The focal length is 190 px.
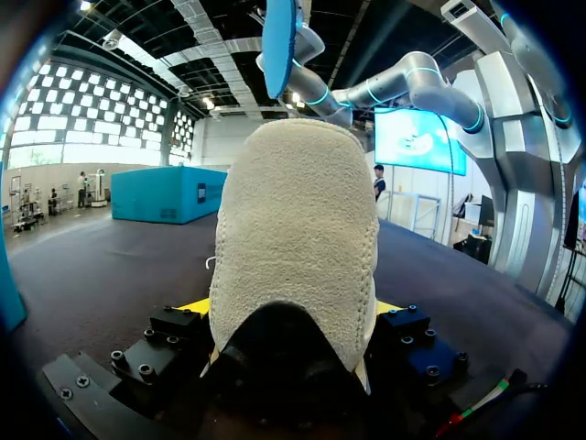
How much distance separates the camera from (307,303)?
0.219ft

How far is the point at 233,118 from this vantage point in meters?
6.618

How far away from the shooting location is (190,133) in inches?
251.22

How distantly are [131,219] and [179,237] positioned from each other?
26.2cm

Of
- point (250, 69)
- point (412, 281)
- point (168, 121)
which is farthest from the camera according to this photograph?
point (168, 121)

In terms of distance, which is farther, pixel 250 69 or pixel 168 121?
pixel 168 121

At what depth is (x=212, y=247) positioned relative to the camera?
0.291 meters

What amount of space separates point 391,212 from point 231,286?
4.357 metres

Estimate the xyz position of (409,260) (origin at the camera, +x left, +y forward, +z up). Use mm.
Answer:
(-196, 275, -60)

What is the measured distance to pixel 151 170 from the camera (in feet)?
1.243

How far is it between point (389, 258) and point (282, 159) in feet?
0.903

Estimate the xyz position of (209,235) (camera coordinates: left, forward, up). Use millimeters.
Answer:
(159, 352, -20)

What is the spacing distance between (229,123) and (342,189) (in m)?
8.049

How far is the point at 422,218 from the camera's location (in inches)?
112.38

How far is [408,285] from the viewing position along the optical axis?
194 millimetres

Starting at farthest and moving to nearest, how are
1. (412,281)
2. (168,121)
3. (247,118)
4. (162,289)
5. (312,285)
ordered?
(247,118)
(168,121)
(412,281)
(162,289)
(312,285)

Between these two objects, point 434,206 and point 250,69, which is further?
point 250,69

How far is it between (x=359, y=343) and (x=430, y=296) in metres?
0.163

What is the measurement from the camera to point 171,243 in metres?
0.281

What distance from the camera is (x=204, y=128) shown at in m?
6.496

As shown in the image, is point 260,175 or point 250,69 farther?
point 250,69

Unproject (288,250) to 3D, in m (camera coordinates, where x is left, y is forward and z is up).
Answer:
(0.001, 0.072, -0.010)

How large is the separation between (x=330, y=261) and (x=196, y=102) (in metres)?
7.762
